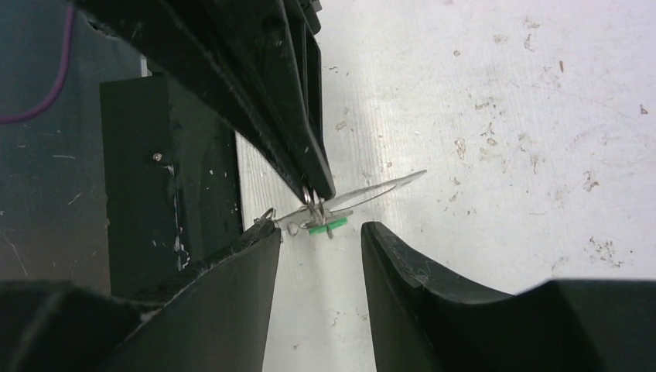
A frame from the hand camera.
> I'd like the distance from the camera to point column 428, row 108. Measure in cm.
34.5
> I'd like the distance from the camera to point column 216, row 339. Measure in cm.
6.9
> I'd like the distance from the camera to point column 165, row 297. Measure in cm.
6.5
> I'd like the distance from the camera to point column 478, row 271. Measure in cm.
32.5
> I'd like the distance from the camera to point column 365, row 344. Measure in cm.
32.0
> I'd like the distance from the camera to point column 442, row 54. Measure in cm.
35.1
